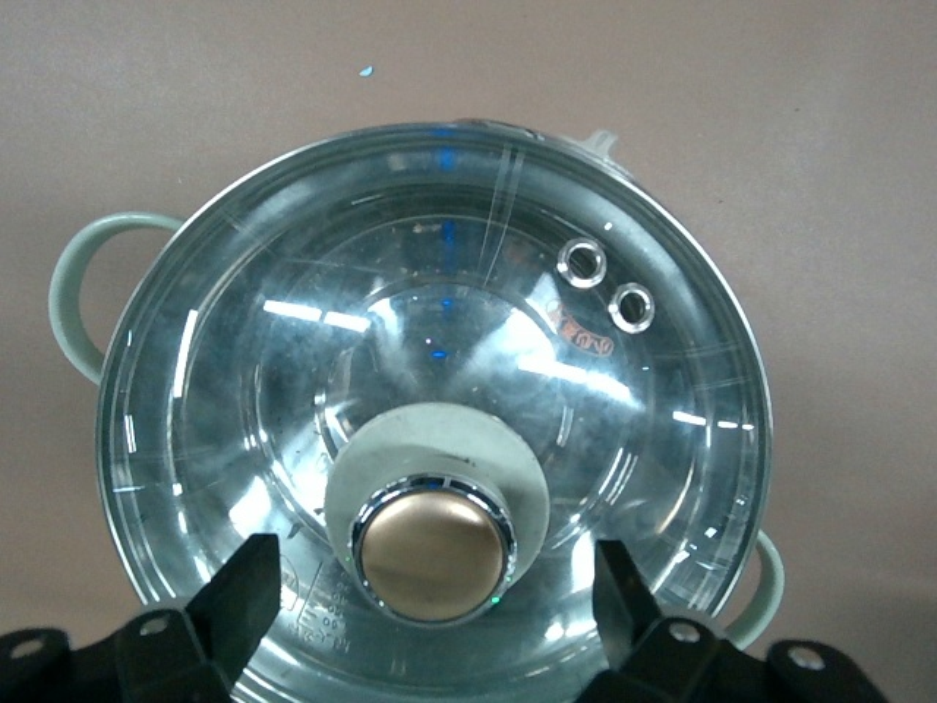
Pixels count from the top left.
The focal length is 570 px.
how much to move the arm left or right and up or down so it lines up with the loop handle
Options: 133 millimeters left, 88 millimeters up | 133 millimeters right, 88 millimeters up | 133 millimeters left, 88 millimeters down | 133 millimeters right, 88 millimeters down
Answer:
133 millimeters left, 88 millimeters up
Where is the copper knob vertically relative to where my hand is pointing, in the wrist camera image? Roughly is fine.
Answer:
14 millimeters up.
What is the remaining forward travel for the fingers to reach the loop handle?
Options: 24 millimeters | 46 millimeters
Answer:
46 millimeters
